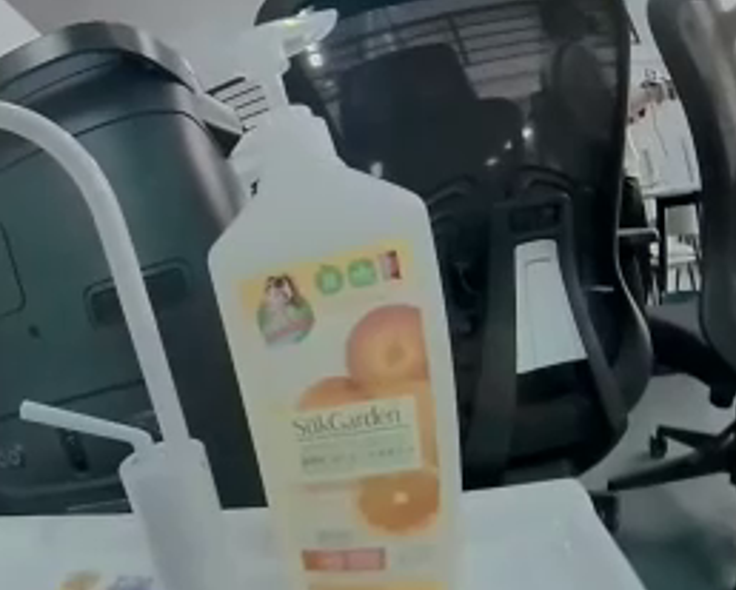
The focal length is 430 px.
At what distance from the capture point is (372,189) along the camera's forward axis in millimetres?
190

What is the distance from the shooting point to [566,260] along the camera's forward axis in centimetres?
59.7

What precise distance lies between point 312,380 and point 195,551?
13.4 centimetres

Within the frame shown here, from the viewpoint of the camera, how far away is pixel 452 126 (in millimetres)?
600

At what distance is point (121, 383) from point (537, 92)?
64.9 centimetres

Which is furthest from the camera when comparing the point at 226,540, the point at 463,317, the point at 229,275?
the point at 463,317

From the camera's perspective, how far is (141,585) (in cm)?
23.7

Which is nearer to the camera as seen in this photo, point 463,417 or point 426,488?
point 426,488

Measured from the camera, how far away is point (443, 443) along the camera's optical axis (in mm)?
192

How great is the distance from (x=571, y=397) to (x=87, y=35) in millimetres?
744

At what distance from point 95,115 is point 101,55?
2.76 inches

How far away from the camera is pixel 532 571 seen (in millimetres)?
227

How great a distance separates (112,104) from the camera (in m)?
0.456

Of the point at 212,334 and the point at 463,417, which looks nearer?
the point at 212,334

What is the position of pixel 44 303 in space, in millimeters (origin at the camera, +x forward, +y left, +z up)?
(423, 376, 10)

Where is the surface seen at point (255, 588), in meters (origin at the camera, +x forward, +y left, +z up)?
(0.233, 0.061, -0.190)

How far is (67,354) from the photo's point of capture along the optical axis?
0.428m

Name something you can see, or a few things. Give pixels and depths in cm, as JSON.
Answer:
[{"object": "bottle", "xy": [338, 391], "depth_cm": 18.5}, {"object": "faucet", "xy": [92, 189], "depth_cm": 19.8}]
